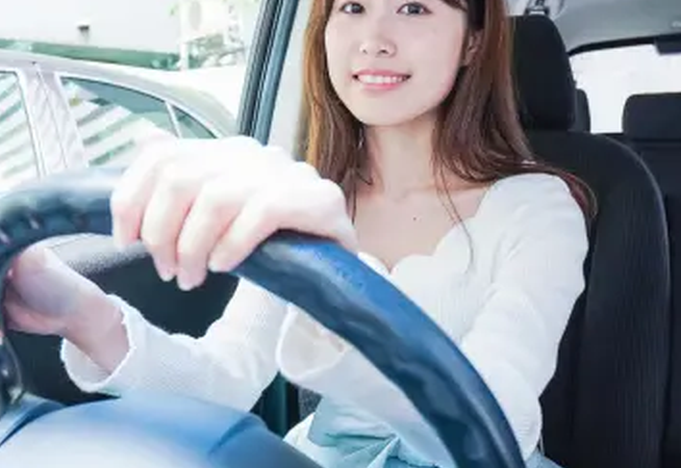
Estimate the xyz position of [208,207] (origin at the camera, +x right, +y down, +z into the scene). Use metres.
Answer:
(-0.06, -0.01, 0.41)

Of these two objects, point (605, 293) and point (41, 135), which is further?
point (41, 135)

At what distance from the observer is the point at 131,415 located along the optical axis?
1.64 ft

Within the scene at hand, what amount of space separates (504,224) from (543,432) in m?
0.38

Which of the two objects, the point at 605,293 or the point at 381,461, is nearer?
the point at 381,461

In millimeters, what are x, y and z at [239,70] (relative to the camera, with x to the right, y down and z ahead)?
(-232, -378, 2043)

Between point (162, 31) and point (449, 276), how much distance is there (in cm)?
104

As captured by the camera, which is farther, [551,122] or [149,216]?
[551,122]

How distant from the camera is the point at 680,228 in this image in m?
1.62

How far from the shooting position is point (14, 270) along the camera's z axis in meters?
0.64

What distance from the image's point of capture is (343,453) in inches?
41.7

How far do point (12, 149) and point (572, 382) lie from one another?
1038mm

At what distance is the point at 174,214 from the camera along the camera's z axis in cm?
42

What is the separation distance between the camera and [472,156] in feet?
3.80

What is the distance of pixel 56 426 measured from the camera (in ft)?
1.66

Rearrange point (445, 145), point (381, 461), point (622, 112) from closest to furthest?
1. point (381, 461)
2. point (445, 145)
3. point (622, 112)

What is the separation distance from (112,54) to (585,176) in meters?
0.99

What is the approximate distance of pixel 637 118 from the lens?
326 centimetres

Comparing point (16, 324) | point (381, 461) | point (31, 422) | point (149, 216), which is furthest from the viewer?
point (381, 461)

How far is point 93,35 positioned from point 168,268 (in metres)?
1.42

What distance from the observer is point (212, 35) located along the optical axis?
1.92 metres

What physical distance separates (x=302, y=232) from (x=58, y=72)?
4.70 feet

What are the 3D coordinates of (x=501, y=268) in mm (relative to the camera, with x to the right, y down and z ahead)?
(183, 39, 997)
